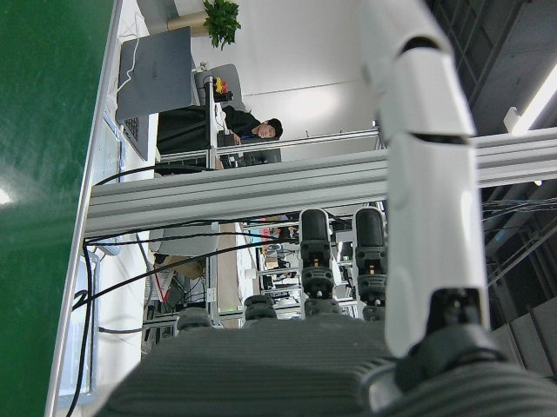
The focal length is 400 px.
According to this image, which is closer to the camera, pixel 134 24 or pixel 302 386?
pixel 302 386

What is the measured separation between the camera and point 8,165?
0.266 meters

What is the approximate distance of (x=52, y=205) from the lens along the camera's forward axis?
1.022ft

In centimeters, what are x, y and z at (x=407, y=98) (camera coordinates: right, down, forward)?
(4.1, -3.6, 12.8)

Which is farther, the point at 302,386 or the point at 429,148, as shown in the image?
the point at 429,148

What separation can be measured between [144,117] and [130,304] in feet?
2.089

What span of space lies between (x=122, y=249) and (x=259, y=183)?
0.722 meters

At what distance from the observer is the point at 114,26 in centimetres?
49.0

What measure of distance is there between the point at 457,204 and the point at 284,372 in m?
0.064

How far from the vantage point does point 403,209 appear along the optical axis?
0.097m

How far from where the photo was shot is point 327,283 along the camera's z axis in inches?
9.80

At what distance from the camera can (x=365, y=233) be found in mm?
268

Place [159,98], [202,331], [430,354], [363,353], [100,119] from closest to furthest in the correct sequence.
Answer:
[430,354] → [363,353] → [202,331] → [100,119] → [159,98]

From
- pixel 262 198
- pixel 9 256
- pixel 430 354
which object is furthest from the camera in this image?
pixel 262 198

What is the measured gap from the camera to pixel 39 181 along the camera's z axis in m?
0.297

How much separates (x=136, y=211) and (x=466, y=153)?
1.513 ft

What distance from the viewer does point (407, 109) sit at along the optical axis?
126mm

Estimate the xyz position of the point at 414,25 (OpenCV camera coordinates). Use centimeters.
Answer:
(4.3, -5.9, 12.8)

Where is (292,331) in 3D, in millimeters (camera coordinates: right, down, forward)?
(5, 42, 143)

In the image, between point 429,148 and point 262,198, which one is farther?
point 262,198

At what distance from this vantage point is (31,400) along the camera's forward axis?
257mm
